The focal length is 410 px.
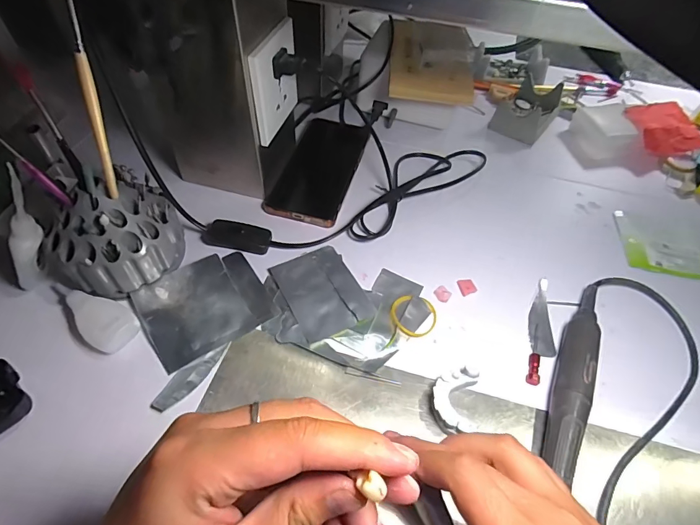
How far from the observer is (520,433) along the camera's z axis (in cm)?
30.5

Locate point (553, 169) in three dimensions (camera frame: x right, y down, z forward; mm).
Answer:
(234, -106, 472)

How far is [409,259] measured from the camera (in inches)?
16.07

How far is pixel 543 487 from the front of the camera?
0.717ft

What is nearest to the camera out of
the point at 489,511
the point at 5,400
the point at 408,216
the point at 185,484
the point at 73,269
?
the point at 185,484

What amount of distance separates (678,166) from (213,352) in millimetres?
463

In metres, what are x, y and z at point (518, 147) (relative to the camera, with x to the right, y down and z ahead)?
(0.204, -0.139, 0.496)

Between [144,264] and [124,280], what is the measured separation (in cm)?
2.0

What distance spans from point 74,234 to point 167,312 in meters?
0.094

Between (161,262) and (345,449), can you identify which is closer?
(345,449)

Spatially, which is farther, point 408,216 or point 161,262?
point 408,216

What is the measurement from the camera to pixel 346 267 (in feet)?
1.282

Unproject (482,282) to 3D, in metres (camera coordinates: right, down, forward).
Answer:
(0.128, 0.019, 0.397)

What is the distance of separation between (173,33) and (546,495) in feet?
1.228

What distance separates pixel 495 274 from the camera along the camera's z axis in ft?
1.324

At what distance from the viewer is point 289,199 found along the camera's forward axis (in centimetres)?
49.8

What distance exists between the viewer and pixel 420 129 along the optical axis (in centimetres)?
52.8

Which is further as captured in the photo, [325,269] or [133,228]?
[325,269]

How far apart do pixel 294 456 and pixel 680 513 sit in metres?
0.284

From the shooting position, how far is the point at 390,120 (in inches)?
20.96

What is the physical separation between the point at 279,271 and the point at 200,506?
25.2 cm

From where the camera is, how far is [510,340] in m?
0.354

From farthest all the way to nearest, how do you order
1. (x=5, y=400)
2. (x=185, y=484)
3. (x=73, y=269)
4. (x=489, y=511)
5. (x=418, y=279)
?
(x=418, y=279)
(x=73, y=269)
(x=5, y=400)
(x=489, y=511)
(x=185, y=484)
